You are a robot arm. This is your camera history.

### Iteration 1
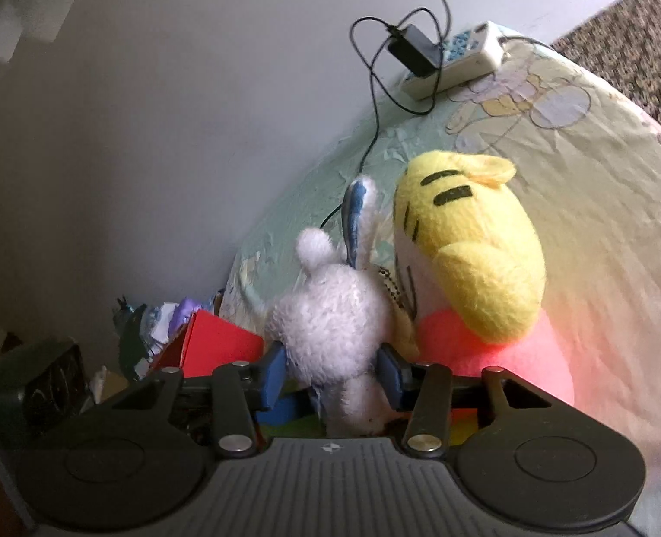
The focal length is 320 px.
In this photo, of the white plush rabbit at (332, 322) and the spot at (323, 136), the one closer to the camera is the white plush rabbit at (332, 322).
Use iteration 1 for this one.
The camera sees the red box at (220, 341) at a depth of 31.2 cm.

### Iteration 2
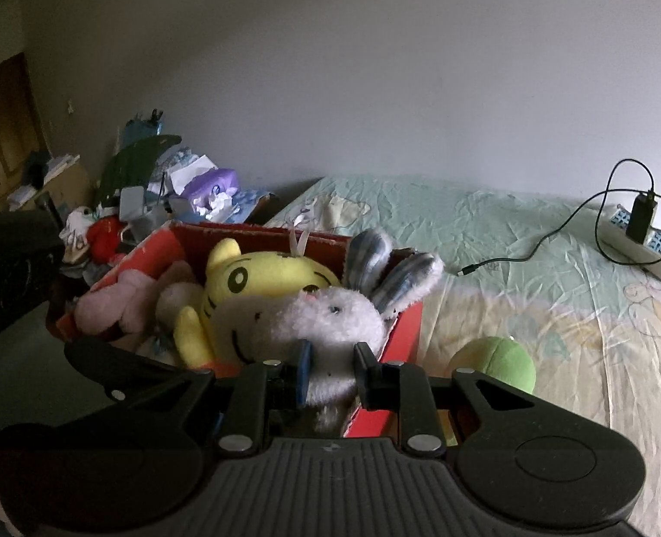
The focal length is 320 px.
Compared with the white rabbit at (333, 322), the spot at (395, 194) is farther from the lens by 44.9 cm.
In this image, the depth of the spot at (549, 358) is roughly 26.5 cm.
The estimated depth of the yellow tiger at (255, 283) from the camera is 22.3 cm.
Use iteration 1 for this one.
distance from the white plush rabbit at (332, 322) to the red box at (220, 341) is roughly 21.6 cm

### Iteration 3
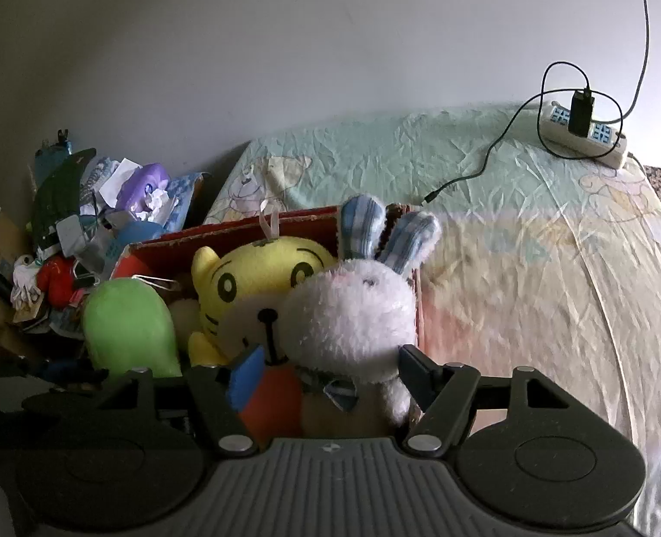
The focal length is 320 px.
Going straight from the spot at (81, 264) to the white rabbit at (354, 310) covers 60.0 cm.
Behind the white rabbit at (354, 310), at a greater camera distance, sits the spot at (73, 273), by 30.0 cm.
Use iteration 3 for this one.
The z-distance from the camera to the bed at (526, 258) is 31.9 cm.
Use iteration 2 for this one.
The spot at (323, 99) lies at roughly 61.0 cm from the camera.
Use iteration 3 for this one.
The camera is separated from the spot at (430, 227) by 19.2 cm.
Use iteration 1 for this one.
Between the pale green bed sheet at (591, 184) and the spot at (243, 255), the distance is 69.8 cm.
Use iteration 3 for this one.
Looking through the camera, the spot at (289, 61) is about 51.2 cm away.
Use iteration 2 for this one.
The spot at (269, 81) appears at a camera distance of 63.5 cm.
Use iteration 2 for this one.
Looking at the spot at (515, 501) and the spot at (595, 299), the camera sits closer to the spot at (515, 501).
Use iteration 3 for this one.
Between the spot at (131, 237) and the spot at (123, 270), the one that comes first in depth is the spot at (123, 270).
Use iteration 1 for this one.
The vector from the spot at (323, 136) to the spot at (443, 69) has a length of 30.4 cm.
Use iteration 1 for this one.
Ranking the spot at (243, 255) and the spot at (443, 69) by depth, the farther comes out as the spot at (243, 255).
